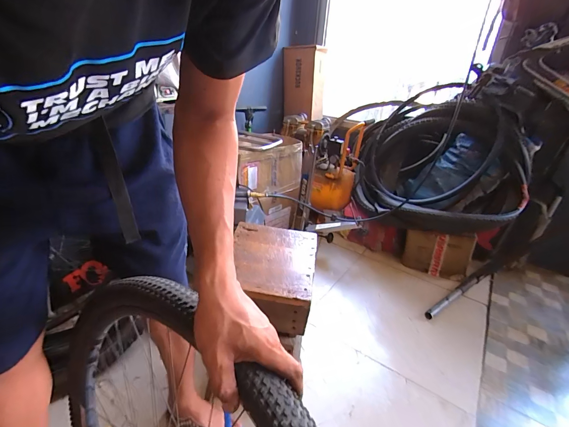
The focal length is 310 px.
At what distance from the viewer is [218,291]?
316mm

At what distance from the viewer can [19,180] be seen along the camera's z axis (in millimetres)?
434

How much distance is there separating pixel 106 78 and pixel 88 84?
0.01 metres

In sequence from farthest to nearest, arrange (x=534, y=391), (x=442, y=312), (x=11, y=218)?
(x=442, y=312) → (x=534, y=391) → (x=11, y=218)

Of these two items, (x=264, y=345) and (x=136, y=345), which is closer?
(x=264, y=345)

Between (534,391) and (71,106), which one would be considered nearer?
(71,106)

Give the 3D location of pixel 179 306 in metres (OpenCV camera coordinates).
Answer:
(-0.126, 0.111, 0.368)

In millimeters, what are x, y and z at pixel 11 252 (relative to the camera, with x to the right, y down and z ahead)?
(-388, 56, 438)

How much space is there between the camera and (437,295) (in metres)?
1.39

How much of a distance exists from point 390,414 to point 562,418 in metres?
0.50

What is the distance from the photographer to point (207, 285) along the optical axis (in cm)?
31.9

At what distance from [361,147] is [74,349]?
1618mm

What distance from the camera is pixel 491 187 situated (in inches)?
56.18

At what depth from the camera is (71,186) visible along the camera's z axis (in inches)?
18.61

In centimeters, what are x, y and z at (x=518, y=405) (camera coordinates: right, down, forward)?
(71.2, 58.5, 93.7)

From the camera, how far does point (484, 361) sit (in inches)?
42.17

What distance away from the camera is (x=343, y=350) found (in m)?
1.09

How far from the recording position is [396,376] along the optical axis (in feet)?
3.37

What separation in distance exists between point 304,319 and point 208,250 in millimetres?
455

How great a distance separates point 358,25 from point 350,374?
75.11 inches

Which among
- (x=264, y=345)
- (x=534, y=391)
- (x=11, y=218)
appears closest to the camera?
(x=264, y=345)

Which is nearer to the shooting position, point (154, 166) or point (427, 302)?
point (154, 166)

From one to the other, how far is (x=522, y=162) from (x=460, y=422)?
1.04 m
